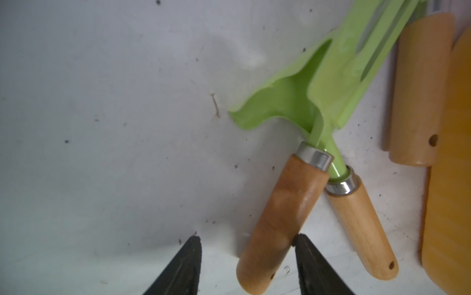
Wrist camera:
the light green rake at pixel (277, 217) left/right of gripper: Right.
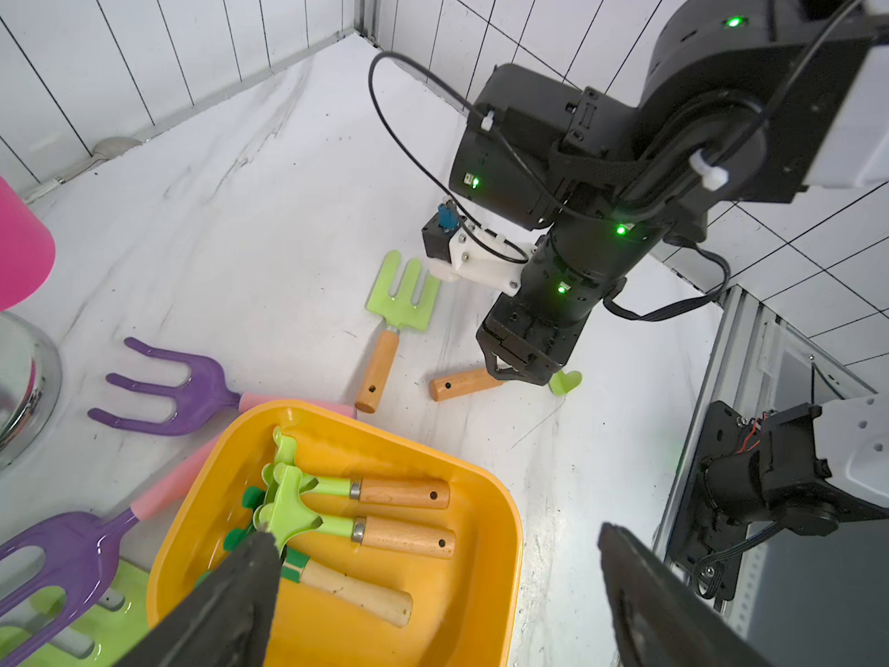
the storage box at pixel (483, 582) left/right of gripper: Right.
